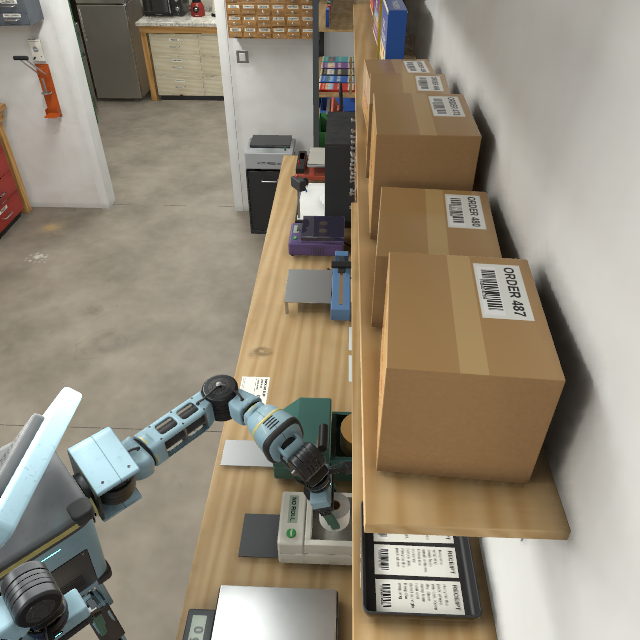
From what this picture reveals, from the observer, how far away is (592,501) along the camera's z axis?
0.624m

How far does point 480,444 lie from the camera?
0.690 meters

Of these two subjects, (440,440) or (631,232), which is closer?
(631,232)

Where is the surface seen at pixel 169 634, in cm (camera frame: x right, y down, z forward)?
(-58.7, 122.7, 227.2)

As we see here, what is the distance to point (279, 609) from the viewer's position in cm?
140.6

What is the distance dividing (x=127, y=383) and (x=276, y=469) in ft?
6.257

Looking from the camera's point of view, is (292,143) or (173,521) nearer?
(173,521)

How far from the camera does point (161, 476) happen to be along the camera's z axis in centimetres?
285.2

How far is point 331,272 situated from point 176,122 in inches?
193.79

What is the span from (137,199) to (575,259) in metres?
4.972

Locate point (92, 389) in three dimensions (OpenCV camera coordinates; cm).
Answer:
(-129.6, 39.6, 331.9)

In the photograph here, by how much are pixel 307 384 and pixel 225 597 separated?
81.2cm

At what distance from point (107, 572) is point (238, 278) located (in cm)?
285.5

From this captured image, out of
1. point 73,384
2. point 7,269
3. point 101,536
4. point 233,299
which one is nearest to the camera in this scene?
point 101,536

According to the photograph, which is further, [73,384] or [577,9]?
[73,384]

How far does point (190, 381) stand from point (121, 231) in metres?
1.928

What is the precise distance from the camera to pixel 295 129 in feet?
14.897

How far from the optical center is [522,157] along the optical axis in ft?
2.941

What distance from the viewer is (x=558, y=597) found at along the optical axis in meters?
0.711

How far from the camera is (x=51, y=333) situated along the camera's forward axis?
3710 millimetres

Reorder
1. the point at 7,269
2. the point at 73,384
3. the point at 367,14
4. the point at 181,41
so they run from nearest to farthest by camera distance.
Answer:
the point at 367,14
the point at 73,384
the point at 7,269
the point at 181,41

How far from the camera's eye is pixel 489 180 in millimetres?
1094

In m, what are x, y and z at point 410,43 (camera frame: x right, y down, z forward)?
(0.381, -1.163, 2.450)
